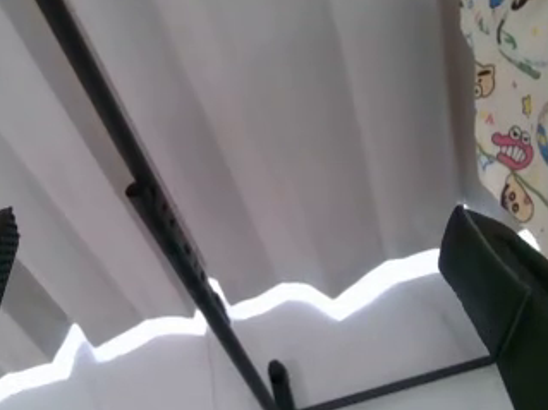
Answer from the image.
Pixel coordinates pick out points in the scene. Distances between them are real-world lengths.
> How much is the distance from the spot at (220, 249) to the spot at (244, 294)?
0.159 m
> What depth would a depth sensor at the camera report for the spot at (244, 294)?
1.360 m
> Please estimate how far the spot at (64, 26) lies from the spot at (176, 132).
0.614 m
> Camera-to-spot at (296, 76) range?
1.023 m
